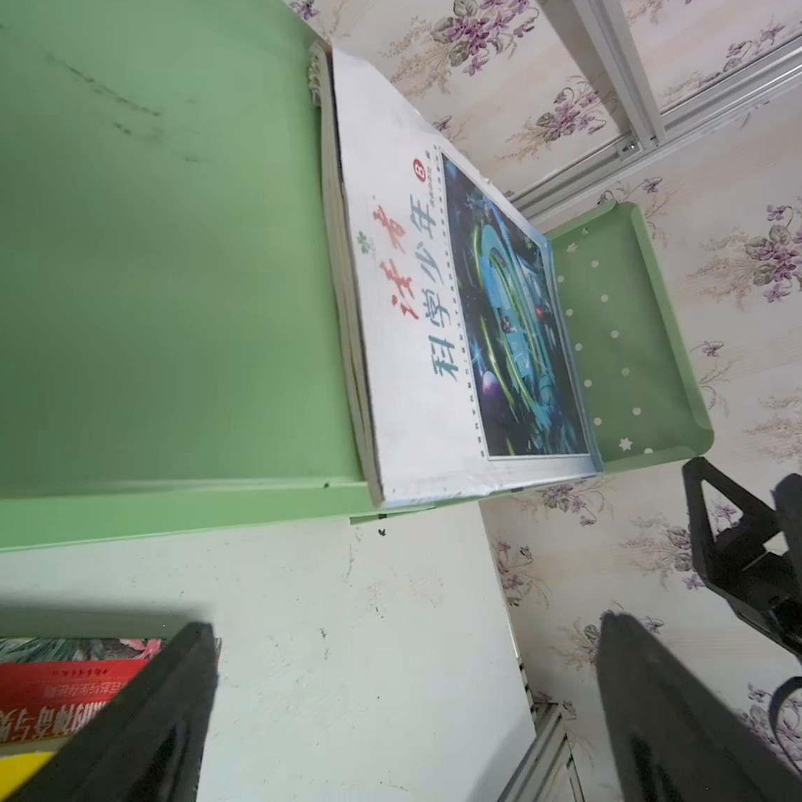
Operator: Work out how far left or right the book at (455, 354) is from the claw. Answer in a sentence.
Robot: With respect to the gripper tips, the lateral displacement of the book at (455, 354) is 2.1 cm right.
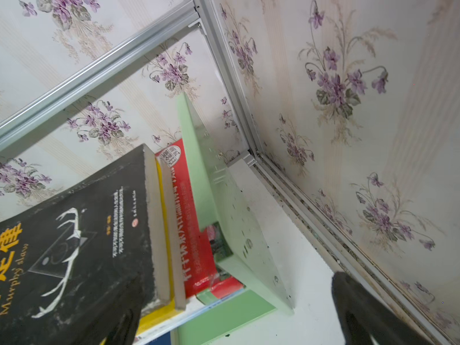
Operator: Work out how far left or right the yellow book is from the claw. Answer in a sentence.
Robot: With respect to the gripper tips, the lateral displacement of the yellow book is 4.0 cm left.
